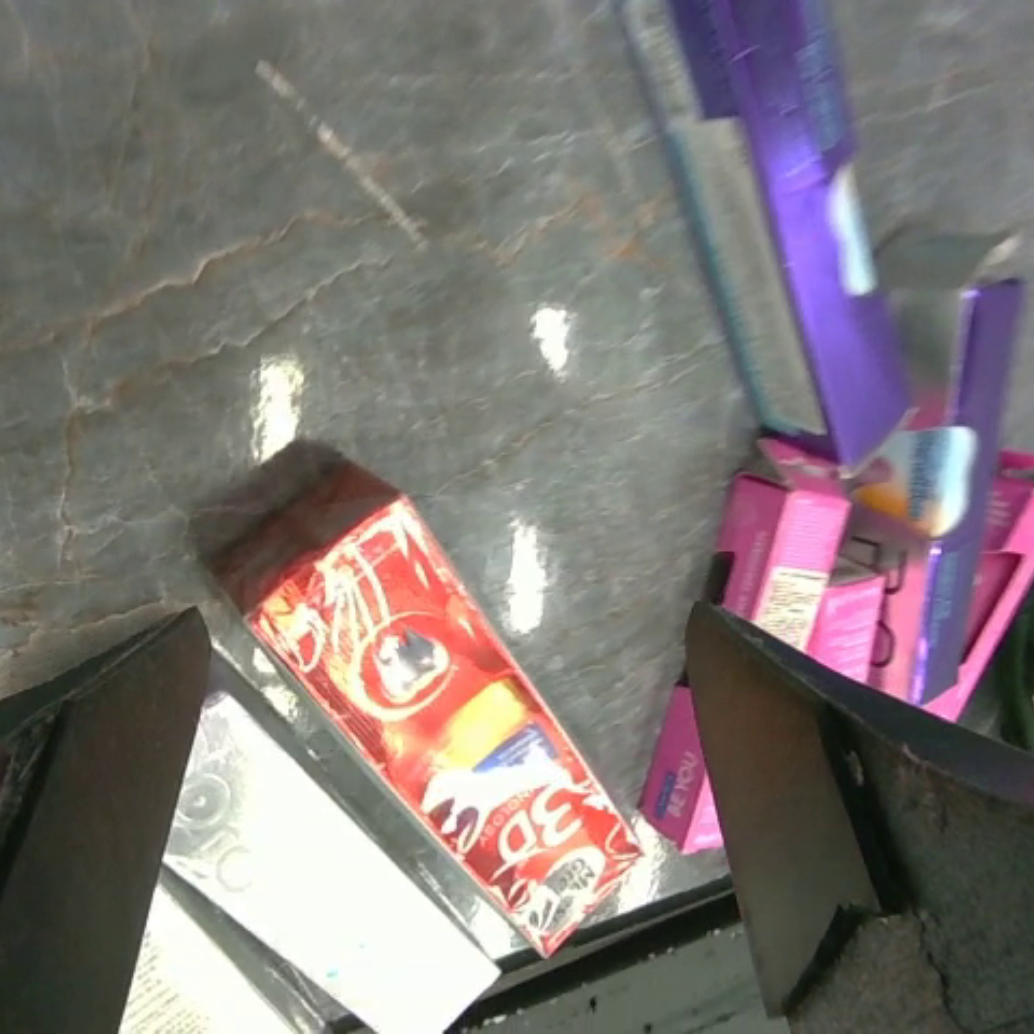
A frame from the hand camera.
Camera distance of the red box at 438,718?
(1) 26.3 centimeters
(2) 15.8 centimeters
(1)
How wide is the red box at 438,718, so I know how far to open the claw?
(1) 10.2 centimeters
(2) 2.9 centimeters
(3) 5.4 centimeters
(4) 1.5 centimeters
(3)
